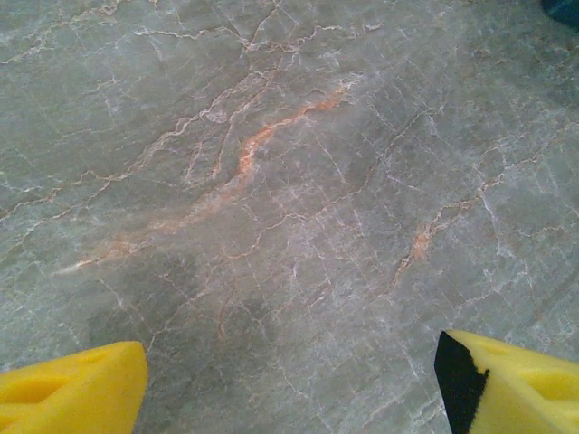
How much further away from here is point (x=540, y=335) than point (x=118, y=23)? 0.054 m
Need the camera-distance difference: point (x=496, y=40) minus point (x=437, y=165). 0.038 m
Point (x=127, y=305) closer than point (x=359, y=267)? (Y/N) Y
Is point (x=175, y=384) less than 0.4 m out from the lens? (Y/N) Y
